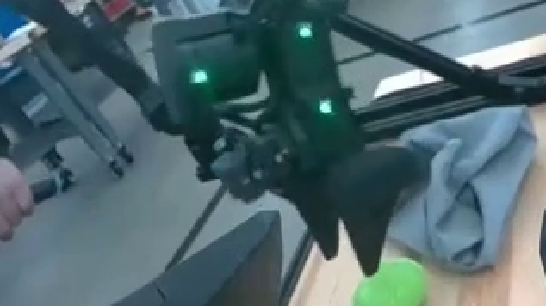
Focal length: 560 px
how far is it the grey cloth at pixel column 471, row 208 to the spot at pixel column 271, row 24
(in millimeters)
260
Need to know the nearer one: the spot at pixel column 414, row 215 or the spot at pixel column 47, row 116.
spot at pixel column 414, row 215
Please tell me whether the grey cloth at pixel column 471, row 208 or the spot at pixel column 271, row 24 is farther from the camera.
grey cloth at pixel column 471, row 208
